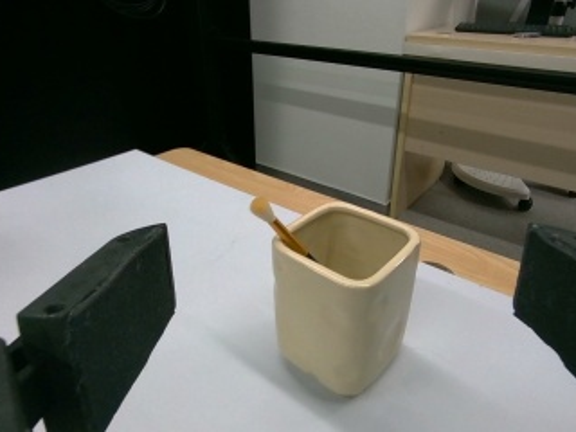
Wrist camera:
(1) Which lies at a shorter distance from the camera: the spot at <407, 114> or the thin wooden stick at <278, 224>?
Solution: The thin wooden stick at <278, 224>
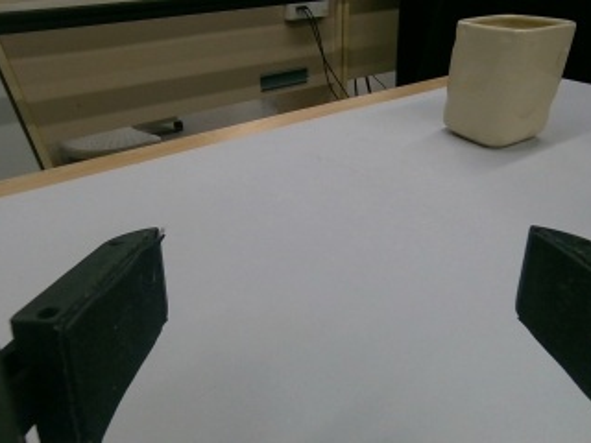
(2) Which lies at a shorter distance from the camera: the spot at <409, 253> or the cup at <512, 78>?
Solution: The spot at <409, 253>
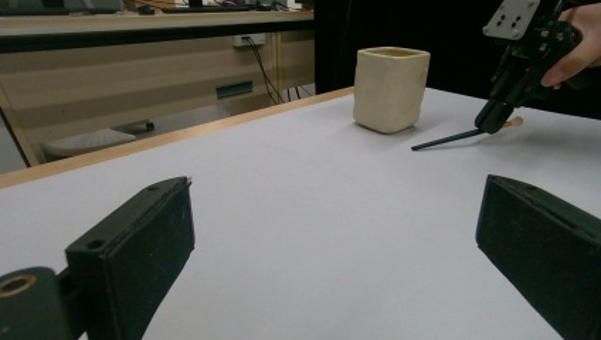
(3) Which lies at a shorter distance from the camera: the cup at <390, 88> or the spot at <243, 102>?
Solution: The cup at <390, 88>
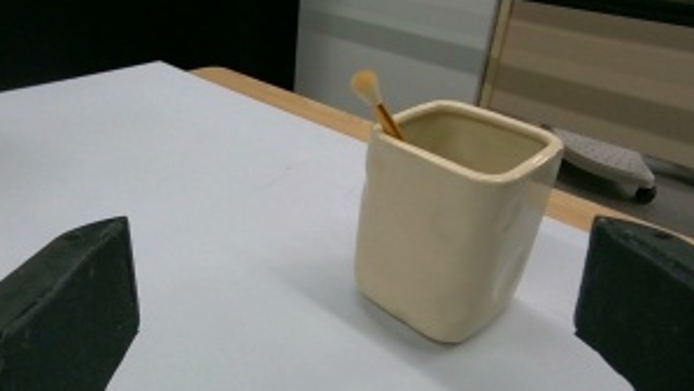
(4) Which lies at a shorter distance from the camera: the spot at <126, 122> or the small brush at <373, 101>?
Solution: The small brush at <373, 101>
